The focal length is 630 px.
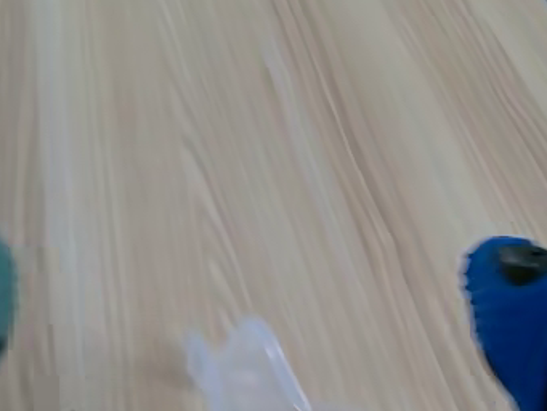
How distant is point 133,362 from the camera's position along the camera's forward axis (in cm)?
28.2

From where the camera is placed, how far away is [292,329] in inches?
11.92

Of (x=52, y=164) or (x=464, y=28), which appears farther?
(x=464, y=28)

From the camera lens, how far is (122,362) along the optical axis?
0.281m

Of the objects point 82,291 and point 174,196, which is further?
point 174,196

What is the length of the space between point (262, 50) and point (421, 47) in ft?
0.380

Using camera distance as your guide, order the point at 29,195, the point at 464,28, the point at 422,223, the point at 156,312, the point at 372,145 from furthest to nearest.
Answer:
the point at 464,28
the point at 372,145
the point at 422,223
the point at 29,195
the point at 156,312

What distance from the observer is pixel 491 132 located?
408 millimetres

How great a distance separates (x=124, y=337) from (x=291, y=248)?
0.097m

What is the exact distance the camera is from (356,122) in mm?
394

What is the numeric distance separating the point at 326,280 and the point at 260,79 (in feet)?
0.484

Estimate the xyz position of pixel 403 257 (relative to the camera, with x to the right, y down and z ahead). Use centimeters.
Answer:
(7.1, 2.9, 33.8)

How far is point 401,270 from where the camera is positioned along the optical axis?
33.4cm

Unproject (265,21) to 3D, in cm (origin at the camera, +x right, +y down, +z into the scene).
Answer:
(-0.5, -12.5, 43.9)

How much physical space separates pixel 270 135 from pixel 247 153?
2.1 cm

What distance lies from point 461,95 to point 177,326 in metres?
0.253

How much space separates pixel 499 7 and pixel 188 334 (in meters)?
0.367

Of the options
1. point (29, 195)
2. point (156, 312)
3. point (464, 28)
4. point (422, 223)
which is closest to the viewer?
point (156, 312)

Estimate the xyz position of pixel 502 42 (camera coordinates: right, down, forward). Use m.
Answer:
(0.172, -0.121, 0.468)

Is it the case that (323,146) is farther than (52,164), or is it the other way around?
(323,146)

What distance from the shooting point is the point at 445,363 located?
0.303 m

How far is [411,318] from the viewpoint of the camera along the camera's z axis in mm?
316

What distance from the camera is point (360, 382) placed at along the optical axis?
0.291 metres
